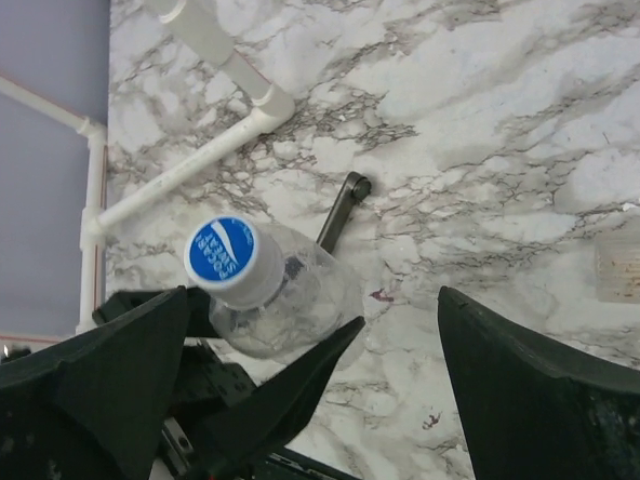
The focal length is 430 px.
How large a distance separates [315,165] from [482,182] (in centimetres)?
18.9

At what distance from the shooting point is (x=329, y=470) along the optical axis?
0.490m

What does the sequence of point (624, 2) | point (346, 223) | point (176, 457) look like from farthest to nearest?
point (346, 223), point (624, 2), point (176, 457)

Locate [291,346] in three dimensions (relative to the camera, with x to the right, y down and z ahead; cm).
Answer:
(-1.4, 5.2, 20.7)

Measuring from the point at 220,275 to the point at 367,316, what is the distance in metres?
0.329

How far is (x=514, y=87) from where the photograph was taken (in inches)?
14.61

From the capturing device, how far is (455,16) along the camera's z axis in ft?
1.305

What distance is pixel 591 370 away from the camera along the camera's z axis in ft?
0.247

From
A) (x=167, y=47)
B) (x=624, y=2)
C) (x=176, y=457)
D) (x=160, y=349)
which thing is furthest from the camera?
(x=167, y=47)

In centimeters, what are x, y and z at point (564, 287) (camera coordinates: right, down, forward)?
(20.8, 4.0, 35.2)

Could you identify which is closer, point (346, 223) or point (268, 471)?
point (346, 223)

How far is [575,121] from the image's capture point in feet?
1.133

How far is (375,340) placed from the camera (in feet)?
1.483

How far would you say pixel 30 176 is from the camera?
66.6 centimetres

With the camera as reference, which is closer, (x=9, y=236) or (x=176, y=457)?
(x=176, y=457)

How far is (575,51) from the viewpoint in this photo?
1.130 ft

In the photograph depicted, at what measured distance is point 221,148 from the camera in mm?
527

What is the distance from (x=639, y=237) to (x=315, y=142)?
0.324 metres

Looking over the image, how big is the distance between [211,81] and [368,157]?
10.63 inches

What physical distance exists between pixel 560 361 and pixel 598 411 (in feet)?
0.074

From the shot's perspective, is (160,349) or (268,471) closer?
(160,349)

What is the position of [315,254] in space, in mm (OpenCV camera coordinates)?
(-2, 7, 211)

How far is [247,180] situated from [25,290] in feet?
1.355
